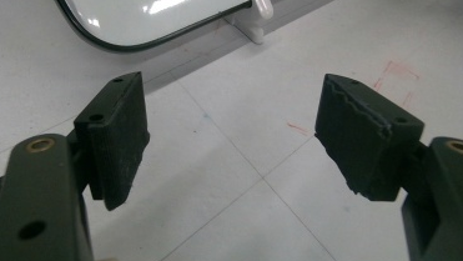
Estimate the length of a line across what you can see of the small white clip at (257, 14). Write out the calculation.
Physical span ≈ 3.0 cm
Opposite edges: (242, 31), (270, 2)
Apparent span = √((270 - 242)² + (31 - 2)²) = 40 px
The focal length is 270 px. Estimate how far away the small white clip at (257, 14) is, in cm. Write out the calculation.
Distance from the camera = focal length × physical span / apparent span = 270 × 3.0 / 40 = 20.2 cm
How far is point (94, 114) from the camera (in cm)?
8.0
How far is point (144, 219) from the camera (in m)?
0.128
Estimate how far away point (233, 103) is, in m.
0.173
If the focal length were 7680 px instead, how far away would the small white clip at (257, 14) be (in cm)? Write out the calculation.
Distance from the camera = focal length × physical span / apparent span = 7680 × 3.0 / 40 = 576.0 cm
